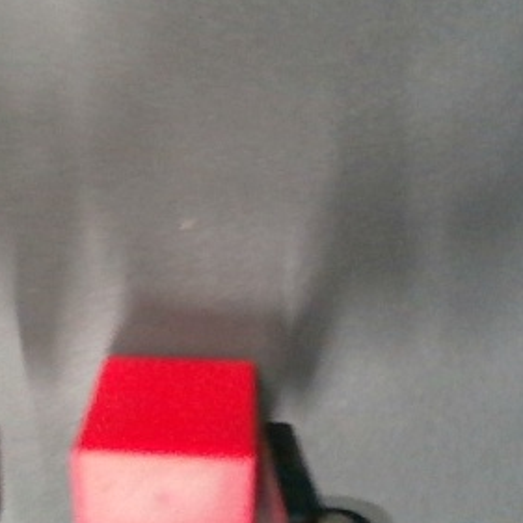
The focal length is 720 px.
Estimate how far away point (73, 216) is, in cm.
15.8
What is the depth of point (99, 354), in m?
0.167
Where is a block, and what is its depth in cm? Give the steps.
Position in the image: (164, 453)
Endpoints: (71, 476), (255, 480)
Apparent size = √((255 - 71)² + (480 - 476)²) = 184 px
Real size ≈ 3.5 cm
Depth = focal length · real size / apparent size = 720 · 3.5 / 184 = 13.7 cm
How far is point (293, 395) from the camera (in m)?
0.165
